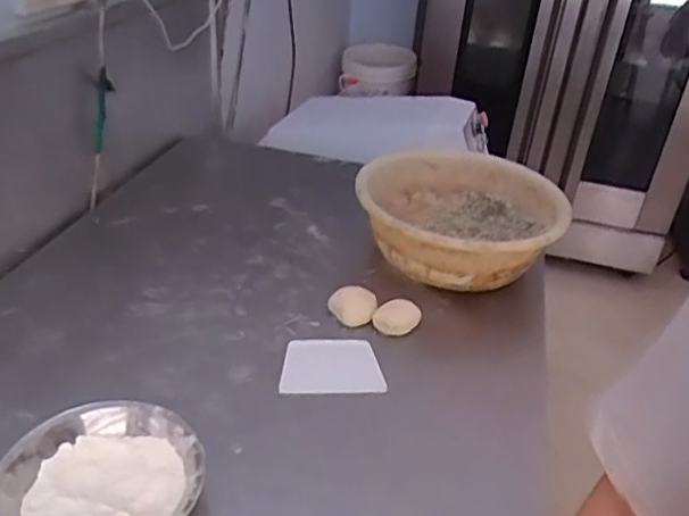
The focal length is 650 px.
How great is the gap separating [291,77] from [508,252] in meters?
1.337

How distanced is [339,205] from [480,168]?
263 mm

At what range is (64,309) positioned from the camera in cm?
87.0

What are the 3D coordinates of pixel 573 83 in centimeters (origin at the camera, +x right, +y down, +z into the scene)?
(73.0, -55.6, 208.7)

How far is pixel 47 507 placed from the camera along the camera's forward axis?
0.615 meters

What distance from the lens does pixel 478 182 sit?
1.171 metres

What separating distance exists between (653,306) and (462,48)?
1.078m

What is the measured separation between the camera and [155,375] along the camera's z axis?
30.82 inches

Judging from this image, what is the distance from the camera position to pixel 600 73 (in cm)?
203.9

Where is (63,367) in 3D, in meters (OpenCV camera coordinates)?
(-0.339, 0.132, 0.788)

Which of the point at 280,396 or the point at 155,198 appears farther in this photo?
the point at 155,198

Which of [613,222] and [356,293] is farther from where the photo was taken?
[613,222]

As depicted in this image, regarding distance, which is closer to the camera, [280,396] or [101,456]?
[101,456]

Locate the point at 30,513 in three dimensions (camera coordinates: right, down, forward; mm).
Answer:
(-292, 237, 608)

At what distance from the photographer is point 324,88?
2409mm

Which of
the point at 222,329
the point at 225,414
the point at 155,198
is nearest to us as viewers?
the point at 225,414

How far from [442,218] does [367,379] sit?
1.438 feet

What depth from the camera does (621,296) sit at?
216.0cm

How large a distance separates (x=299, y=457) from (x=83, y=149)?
2.099 feet

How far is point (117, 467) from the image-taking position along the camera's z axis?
2.178 feet

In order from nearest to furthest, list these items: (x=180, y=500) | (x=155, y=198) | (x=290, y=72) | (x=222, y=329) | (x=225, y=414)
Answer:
1. (x=180, y=500)
2. (x=225, y=414)
3. (x=222, y=329)
4. (x=155, y=198)
5. (x=290, y=72)

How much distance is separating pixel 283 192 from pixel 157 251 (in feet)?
0.978

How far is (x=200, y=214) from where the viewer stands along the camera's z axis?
1.126m
